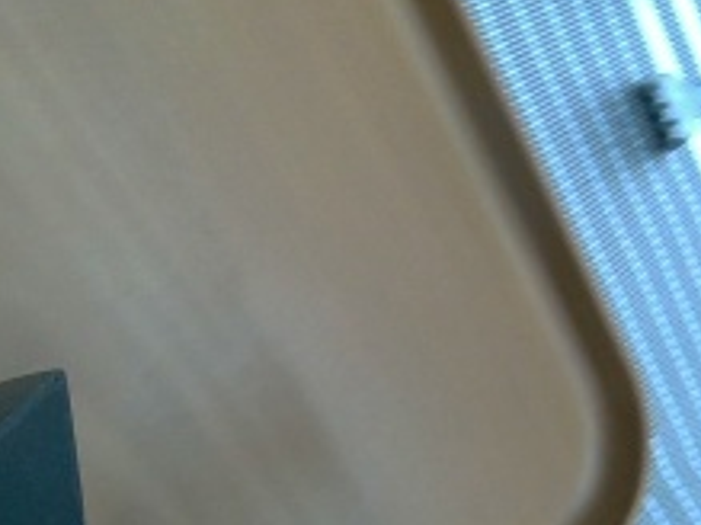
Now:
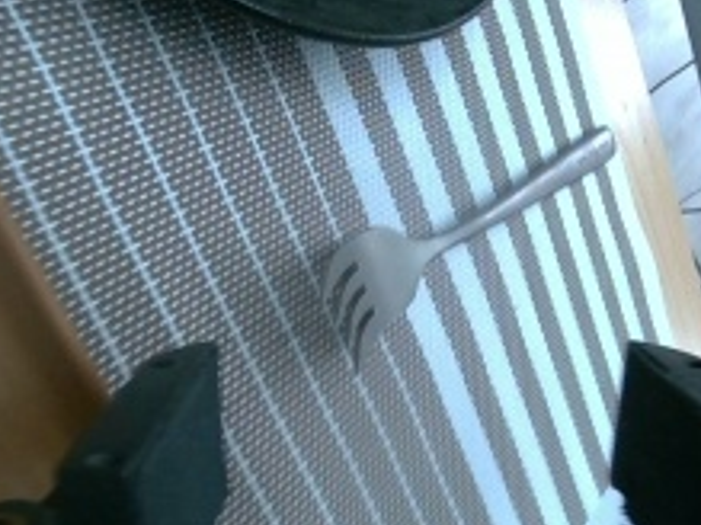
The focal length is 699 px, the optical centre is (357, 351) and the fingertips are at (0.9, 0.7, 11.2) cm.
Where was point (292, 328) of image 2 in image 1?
[613, 141]
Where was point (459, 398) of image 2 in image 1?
out of view
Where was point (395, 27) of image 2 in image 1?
out of view
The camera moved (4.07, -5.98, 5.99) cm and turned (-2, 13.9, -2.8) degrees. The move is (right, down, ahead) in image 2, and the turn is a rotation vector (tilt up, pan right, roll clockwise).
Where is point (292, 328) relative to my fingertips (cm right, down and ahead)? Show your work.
Match in image 1: (613, 141)
Lens distortion: small
Without the rotation = (613, 141) rotated by (2, -13.9, 2.8) degrees = (445, 135)
Disparity in y = 135 − 328 = -193 px
Pixels from centre = 135 − 351 = -216 px
Depth = (focal length × move down − pixels from centre × move ahead) / disparity = (699 × (-5.98) − (-216) × 5.99) / (-193) = (-4180.02 − (-1293.84)) / (-193) = -2886.18 / (-193) = 15.0 cm
Right of the camera = (x − centre x) × depth / focal length = (292 − 357) × 15.0 / 699 = -1.4 cm
Down from the camera = (y − centre y) × depth / focal length = (328 − 351) × 15.0 / 699 = -0.5 cm
Offset = (right, down, depth) − fingertips = (-1.4, -0.5, 15.0) − (0.9, 0.7, 11.2) = (-2.3, -1.2, 3.8) cm
Between the fingers? no
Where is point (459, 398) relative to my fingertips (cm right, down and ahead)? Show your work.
Match in image 1: out of view, so can't triangulate
Depth ≈ 18.9 cm
Right of the camera = (x − centre x) × depth / focal length = (459 − 357) × 18.9 / 699 = 2.8 cm
Down from the camera = (y − centre y) × depth / focal length = (398 − 351) × 18.9 / 699 = 1.3 cm
Offset = (right, down, depth) − fingertips = (2.8, 1.3, 18.9) − (0.9, 0.7, 11.2) = (1.9, 0.6, 7.7) cm
Between the fingers? no
